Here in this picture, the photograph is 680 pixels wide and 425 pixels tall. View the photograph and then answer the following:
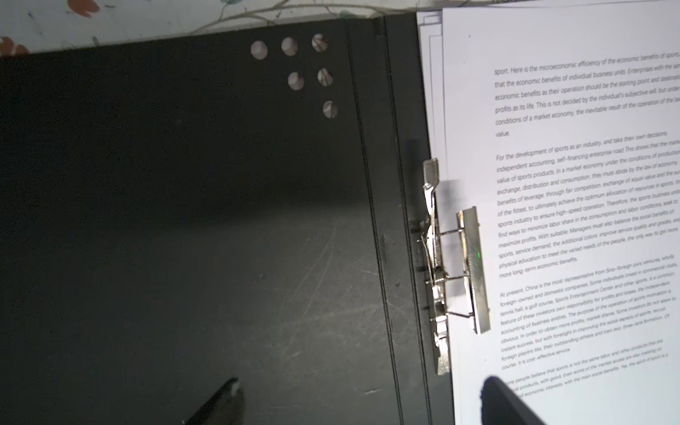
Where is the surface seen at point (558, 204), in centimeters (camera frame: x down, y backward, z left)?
(-0.5, -18.1, -14.2)

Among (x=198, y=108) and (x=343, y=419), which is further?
(x=343, y=419)

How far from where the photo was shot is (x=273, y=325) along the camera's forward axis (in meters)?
0.172

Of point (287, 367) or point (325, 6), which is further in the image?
point (287, 367)

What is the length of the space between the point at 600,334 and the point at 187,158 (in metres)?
0.292

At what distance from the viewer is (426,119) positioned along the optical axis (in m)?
0.166

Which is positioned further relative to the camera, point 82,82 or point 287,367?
point 287,367

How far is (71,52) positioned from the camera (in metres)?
0.146

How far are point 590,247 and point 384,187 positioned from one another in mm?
151

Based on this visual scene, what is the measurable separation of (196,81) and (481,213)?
0.169 meters

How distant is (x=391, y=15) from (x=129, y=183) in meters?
0.155

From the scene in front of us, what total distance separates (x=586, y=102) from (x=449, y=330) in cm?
15.8

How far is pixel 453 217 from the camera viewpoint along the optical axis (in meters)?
0.174

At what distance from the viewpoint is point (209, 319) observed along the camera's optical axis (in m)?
0.168

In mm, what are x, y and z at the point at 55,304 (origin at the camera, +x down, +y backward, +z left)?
(44, -159, 143)

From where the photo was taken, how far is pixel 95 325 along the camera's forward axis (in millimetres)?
163

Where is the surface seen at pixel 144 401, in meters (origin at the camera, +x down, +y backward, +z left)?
(0.100, -0.171, 0.109)

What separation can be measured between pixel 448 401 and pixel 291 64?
0.716 ft

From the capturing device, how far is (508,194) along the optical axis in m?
0.176

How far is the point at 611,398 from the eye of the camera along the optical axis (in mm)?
209

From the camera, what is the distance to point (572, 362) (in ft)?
0.656
